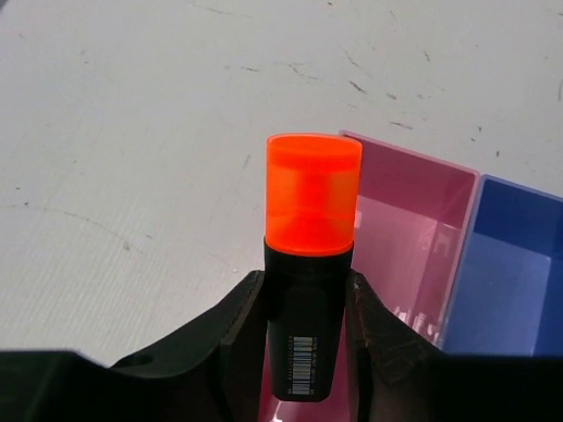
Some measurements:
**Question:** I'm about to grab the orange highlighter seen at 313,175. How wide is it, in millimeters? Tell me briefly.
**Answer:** About 26 millimetres.

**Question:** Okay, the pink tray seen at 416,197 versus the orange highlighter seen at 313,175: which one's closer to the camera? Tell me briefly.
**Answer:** The orange highlighter is closest.

